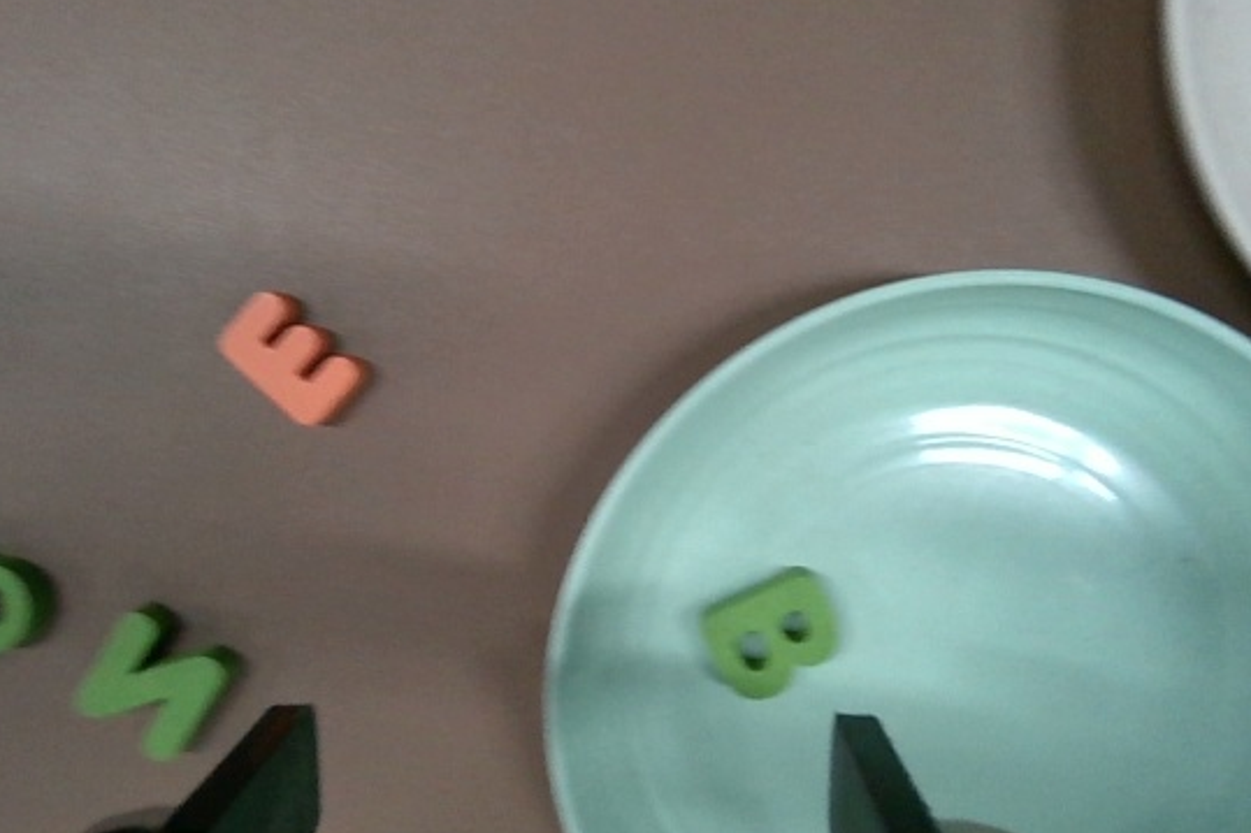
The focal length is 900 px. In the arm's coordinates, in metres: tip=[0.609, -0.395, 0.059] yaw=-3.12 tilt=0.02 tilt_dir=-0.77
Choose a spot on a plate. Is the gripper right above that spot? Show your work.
Plate: pixel (1071, 506)
Spot straight below the gripper: (590, 672)
Gap right in the picture ≈ 0.118 m
Gap up in the picture ≈ 0.034 m
Picture right, in the arm's axes = (cos(yaw), sin(yaw)) = (cos(-3.12), sin(-3.12)) = (-1.000, -0.022)
Picture up, in the arm's axes = (-sin(yaw), cos(yaw)) = (0.022, -1.000)
Move = gap right × picture right + gap up × picture up = 0.118 × (-1.000, -0.022) + 0.034 × (0.022, -1.000) = (-0.117, -0.037) m
Target = tip + move = (0.609, -0.395) + (-0.117, -0.037) = (0.492, -0.432) m
Distance to move = √((-0.117)² + (-0.037)²) = 0.123 m
Lined up (within 0.02 m)? 0.123 ≥ 0.02, so no
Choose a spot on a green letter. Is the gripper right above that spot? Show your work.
Green letter: pixel (131, 676)
Spot straight below the gripper: (590, 672)
Gap right in the picture ≈ -0.119 m
Gap up in the picture ≈ -0.005 m
Picture right, in the arm's axes = (cos(yaw), sin(yaw)) = (cos(-3.12), sin(-3.12)) = (-1.000, -0.022)
Picture up, in the arm's axes = (-sin(yaw), cos(yaw)) = (0.022, -1.000)
Move = gap right × picture right + gap up × picture up = -0.119 × (-1.000, -0.022) + (-0.005) × (0.022, -1.000) = (0.119, 0.008) m
Target = tip + move = (0.609, -0.395) + (0.119, 0.008) = (0.728, -0.387) m
Distance to move = √(0.119² + 0.008²) = 0.119 m
Lined up (within 0.02 m)? 0.119 ≥ 0.02, so no
